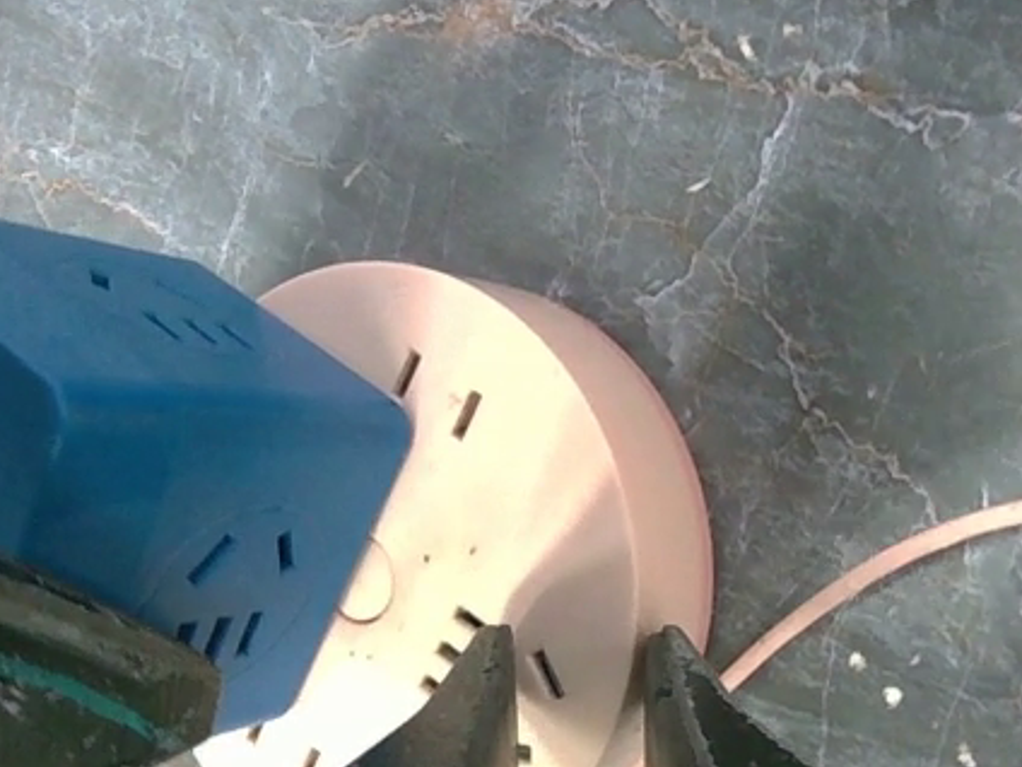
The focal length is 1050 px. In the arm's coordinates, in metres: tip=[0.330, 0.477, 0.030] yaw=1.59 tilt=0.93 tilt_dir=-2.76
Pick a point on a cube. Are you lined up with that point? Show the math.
Cube: pixel (63, 430)
Going straight down, the gripper lands at: (586, 646)
Gap right in the image: about -0.032 m
Gap up in the image: about 0.029 m
Image right, in the arm's axes = (cos(yaw), sin(yaw)) = (cos(1.59), sin(1.59)) = (-0.019, 1.000)
Image up, in the arm's axes = (-sin(yaw), cos(yaw)) = (-1.000, -0.019)
Move = gap right * image right + gap up * image up = -0.032 * (-0.019, 1.000) + 0.029 * (-1.000, -0.019) = (-0.028, -0.033) m
Goal = tip + move = (0.330, 0.477) + (-0.028, -0.033) = (0.302, 0.444) m
Distance to move = sqrt((-0.028)^2 + (-0.033)^2) = 0.043 m
Lined up (within 0.02 m)? 0.043 >= 0.02, so no
